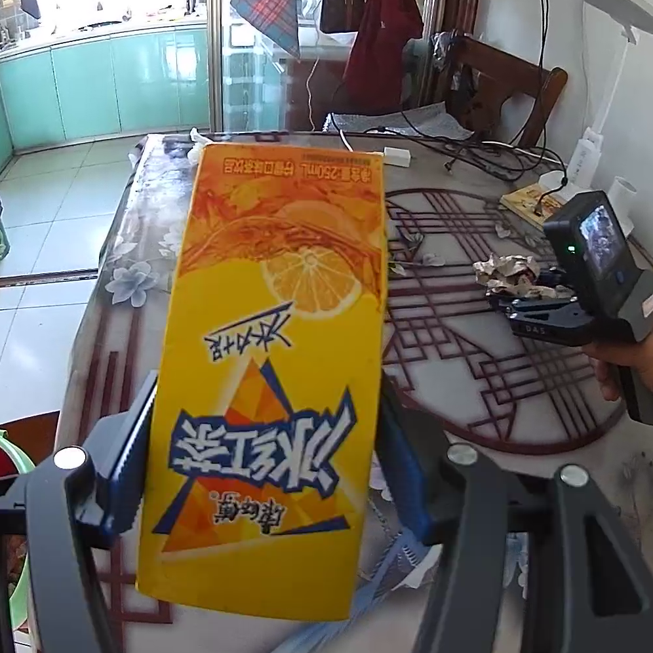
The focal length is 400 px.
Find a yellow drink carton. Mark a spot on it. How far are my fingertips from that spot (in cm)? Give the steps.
Where the fingertips would meet: pixel (268, 380), depth ≈ 13.1 cm
Yellow drink carton: pixel (269, 383), depth ≈ 9.3 cm
Forward = object depth - fingertip depth = 9.3 - 13.1 = -3.8 cm
Right of the fingertips ≈ 0.0 cm
Down from the fingertips ≈ -0.9 cm
Distance = sqrt(forward^2 + right^2 + down^2) = sqrt((-3.8)^2 + 0.0^2 + (-0.9)^2) = 3.9 cm
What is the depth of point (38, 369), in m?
1.17
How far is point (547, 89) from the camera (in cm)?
68.2
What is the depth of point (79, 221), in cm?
179.2
